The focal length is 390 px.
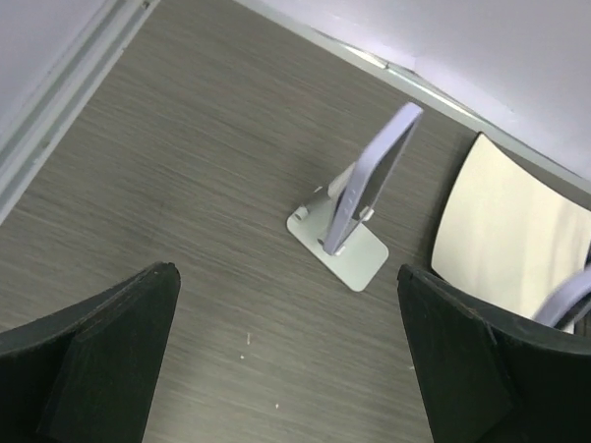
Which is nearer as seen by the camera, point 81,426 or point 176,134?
point 81,426

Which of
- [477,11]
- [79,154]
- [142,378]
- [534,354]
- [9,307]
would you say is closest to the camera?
[534,354]

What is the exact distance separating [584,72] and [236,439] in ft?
1.817

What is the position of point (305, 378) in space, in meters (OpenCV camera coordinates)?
(0.009, 0.152, 0.370)

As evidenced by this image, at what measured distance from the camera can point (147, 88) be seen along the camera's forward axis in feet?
1.350

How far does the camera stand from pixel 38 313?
32.4 centimetres

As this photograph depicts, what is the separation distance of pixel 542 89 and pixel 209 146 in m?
0.428

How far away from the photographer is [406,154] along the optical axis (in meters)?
0.484

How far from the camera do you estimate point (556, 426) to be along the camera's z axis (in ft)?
0.206

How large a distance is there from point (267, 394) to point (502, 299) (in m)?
0.292

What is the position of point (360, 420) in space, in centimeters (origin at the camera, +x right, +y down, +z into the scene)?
(6.3, 19.5, 37.3)

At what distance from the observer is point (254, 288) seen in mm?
382

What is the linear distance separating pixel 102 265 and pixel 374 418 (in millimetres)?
298

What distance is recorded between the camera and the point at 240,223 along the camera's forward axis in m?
0.397

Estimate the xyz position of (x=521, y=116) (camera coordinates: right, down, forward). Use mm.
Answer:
(322, -150, 546)

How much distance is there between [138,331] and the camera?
11.0cm

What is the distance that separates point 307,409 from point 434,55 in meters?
0.456

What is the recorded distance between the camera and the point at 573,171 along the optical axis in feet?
1.937

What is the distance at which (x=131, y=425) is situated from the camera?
0.106m

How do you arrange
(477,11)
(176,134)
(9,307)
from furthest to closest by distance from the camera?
(477,11) > (176,134) > (9,307)

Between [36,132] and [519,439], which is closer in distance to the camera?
[519,439]

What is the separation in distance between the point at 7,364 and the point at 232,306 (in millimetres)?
316

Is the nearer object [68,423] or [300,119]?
[68,423]
